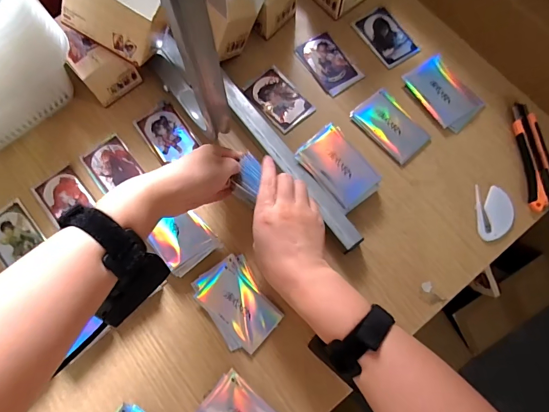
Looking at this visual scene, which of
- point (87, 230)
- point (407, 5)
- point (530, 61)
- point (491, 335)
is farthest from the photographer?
point (491, 335)

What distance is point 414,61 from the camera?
53.1cm

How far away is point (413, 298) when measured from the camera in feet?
1.444

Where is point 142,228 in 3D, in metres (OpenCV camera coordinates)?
(-0.108, 0.018, 0.295)

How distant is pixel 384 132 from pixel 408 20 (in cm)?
20.0

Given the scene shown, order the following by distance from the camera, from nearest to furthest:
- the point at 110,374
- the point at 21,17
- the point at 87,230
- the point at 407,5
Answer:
the point at 87,230
the point at 21,17
the point at 110,374
the point at 407,5

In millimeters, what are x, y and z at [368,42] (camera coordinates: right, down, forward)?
(139, -240, 540)

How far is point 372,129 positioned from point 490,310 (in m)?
0.747

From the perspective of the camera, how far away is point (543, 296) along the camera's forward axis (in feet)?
3.279

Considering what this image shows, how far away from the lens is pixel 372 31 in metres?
0.546

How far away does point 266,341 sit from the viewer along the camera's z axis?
426 millimetres

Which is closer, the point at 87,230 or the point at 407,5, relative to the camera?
the point at 87,230

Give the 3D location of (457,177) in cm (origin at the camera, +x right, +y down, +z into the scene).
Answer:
(24.4, -3.8, 48.5)

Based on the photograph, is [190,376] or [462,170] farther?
[462,170]

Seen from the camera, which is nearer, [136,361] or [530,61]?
[136,361]

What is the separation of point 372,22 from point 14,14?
453 mm

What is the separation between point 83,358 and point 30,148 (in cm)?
28.9

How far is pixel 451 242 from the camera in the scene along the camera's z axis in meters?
0.460

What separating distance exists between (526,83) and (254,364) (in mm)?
516

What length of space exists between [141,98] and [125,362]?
34.8 centimetres

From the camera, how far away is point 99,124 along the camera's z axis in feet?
1.650

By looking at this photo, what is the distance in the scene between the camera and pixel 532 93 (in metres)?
0.504

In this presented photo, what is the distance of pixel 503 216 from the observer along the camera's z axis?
1.529 feet
